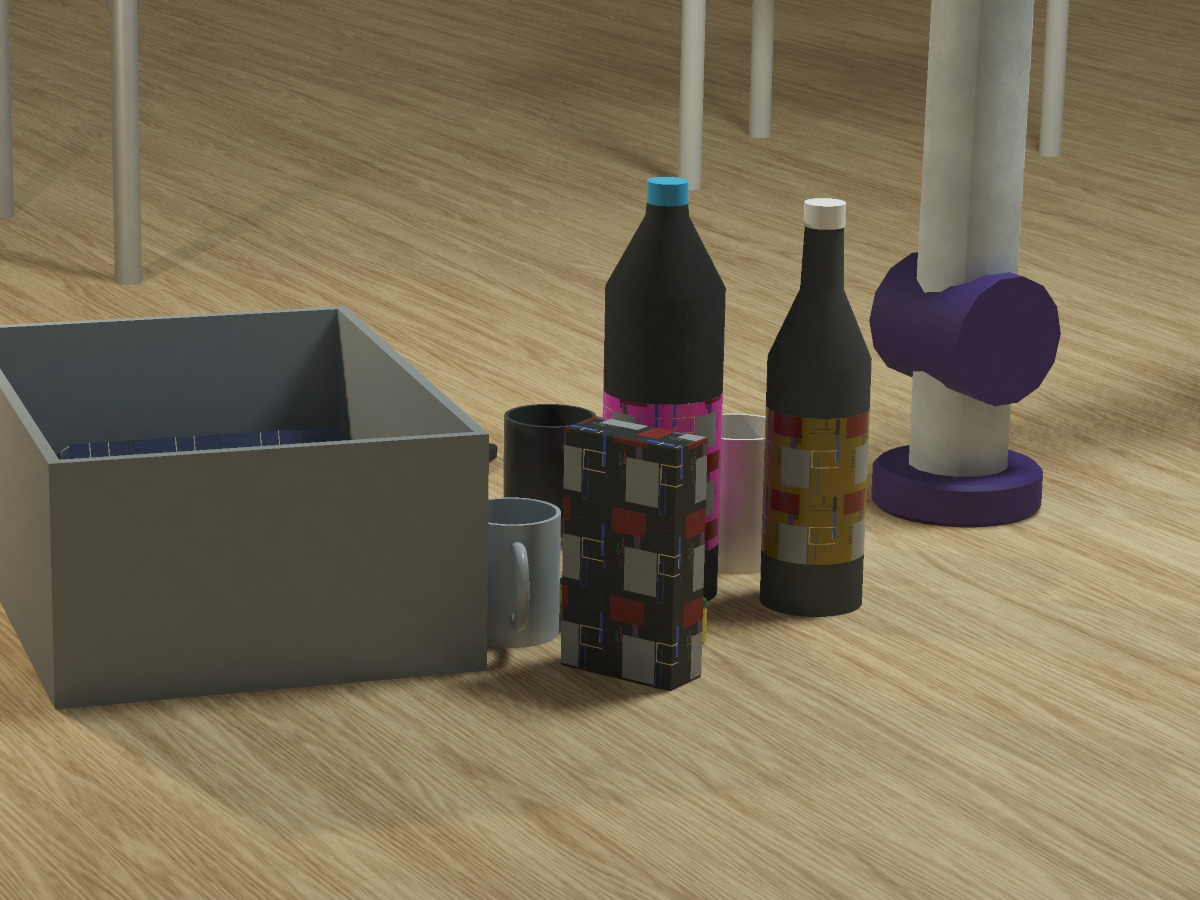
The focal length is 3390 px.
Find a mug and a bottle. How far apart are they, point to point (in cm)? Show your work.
Mug: pixel (523, 572), depth ≈ 235.3 cm
Bottle: pixel (816, 436), depth ≈ 244.6 cm
Gap across the image ≈ 23.0 cm
Depth gap = 244.6 - 235.3 = 9.3 cm
Straight-line distance = √(gap across the image² + depth gap²) = √(23.0² + 9.3²) = 24.8 cm
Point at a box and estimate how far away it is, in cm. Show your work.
Location: (633, 552)
Opposite edges: (629, 681), (636, 424)
Apparent size = √((636 - 629)² + (681 - 424)²) = 257 px
True size ≈ 17.8 cm
Distance = focal length · true size / apparent size = 3390 · 17.8 / 257 = 234.8 cm
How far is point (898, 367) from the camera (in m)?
2.757
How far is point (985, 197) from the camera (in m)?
2.668
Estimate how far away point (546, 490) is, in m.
2.652
